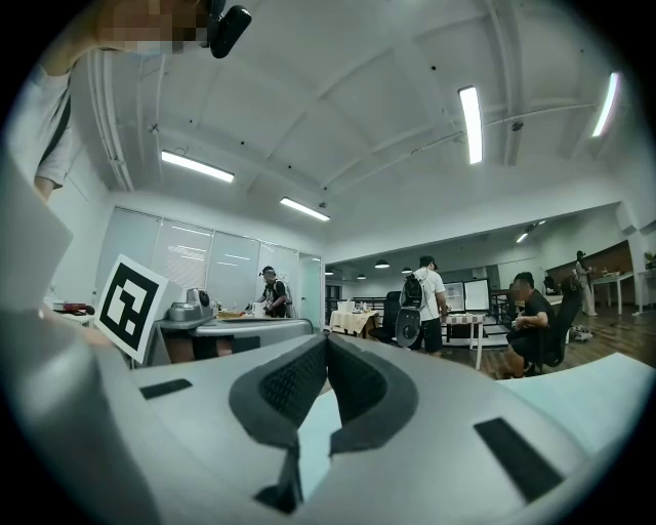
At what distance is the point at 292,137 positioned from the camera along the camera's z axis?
2346mm

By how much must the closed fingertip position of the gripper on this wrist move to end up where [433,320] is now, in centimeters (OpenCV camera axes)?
(126.9, 66.4, 145.8)

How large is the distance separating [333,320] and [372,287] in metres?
3.128

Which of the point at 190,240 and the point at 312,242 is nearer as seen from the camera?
the point at 190,240

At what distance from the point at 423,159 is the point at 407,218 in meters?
1.378

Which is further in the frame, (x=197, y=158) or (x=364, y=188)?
(x=364, y=188)

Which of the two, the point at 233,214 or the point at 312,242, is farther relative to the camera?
the point at 312,242

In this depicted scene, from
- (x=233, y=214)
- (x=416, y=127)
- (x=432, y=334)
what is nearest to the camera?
(x=432, y=334)

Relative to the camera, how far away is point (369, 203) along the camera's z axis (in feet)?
13.738

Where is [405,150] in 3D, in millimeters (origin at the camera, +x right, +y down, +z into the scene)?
(1536, -2158, 2466)

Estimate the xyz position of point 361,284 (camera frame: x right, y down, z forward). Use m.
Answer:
(1.322, 0.936, 5.833)

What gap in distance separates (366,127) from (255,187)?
9.170ft

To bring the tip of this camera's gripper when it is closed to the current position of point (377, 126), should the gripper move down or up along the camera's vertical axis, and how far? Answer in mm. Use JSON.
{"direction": "up", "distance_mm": 2328}

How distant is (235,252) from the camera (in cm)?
314.8

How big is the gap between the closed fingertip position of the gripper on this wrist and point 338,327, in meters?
3.315

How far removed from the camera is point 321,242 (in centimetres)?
512.4

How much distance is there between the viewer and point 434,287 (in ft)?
5.404

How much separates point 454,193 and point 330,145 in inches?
110.01

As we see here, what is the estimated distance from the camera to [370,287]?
19.127 feet

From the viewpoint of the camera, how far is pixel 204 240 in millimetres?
2718

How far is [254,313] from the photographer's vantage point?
92.08 inches

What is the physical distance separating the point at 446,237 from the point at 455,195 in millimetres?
981

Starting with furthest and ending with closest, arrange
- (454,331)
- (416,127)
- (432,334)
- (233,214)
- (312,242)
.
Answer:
(312,242) → (233,214) → (454,331) → (416,127) → (432,334)

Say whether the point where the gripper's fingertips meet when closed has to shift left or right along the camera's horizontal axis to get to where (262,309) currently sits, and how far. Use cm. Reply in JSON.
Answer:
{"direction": "left", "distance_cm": 104.9}

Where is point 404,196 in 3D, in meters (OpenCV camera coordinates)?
(1.936, -1.601, 3.479)

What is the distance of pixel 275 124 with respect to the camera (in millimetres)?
2038

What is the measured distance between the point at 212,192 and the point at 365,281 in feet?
18.322
